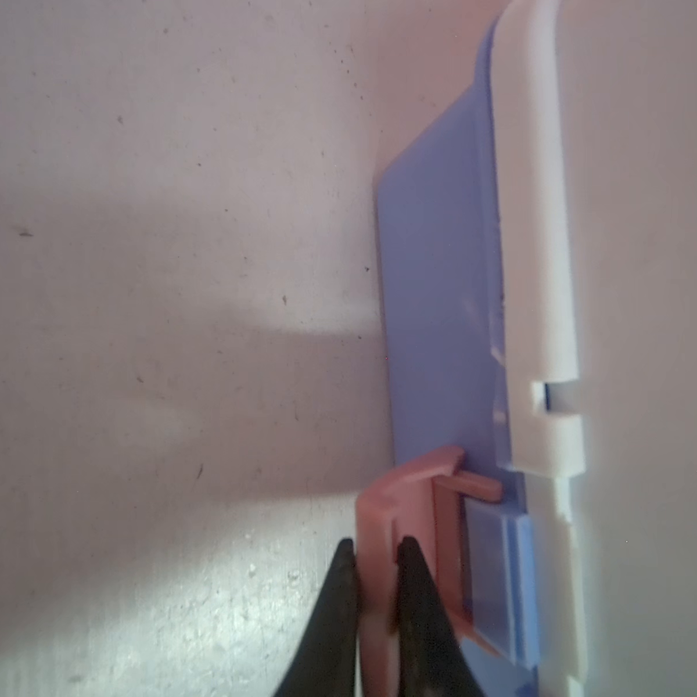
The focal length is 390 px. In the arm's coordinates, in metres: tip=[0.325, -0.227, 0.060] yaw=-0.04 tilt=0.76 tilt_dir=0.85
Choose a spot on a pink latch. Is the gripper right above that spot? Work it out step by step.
Pink latch: pixel (408, 488)
Going straight down, the gripper lands at: (299, 511)
Offset right in the picture ≈ 0.008 m
Offset up in the picture ≈ 0.017 m
Picture right, in the arm's axes = (cos(yaw), sin(yaw)) = (cos(-0.04), sin(-0.04)) = (0.999, -0.040)
Picture up, in the arm's axes = (-sin(yaw), cos(yaw)) = (0.040, 0.999)
Move = offset right × picture right + offset up × picture up = 0.008 × (0.999, -0.040) + 0.017 × (0.040, 0.999) = (0.009, 0.017) m
Target = tip + move = (0.325, -0.227) + (0.009, 0.017) = (0.334, -0.210) m
Length of the move = √(0.009² + 0.017²) = 0.019 m
Lined up (within 0.02 m)? 0.019 < 0.02, so yes
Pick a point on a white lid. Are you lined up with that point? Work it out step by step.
White lid: pixel (535, 241)
Going straight down, the gripper lands at: (299, 511)
Offset right in the picture ≈ 0.018 m
Offset up in the picture ≈ 0.068 m
Picture right, in the arm's axes = (cos(yaw), sin(yaw)) = (cos(-0.04), sin(-0.04)) = (0.999, -0.040)
Picture up, in the arm's axes = (-sin(yaw), cos(yaw)) = (0.040, 0.999)
Move = offset right × picture right + offset up × picture up = 0.018 × (0.999, -0.040) + 0.068 × (0.040, 0.999) = (0.021, 0.067) m
Target = tip + move = (0.325, -0.227) + (0.021, 0.067) = (0.346, -0.160) m
Length of the move = √(0.021² + 0.067²) = 0.070 m
Lined up (within 0.02 m)? 0.070 ≥ 0.02, so no
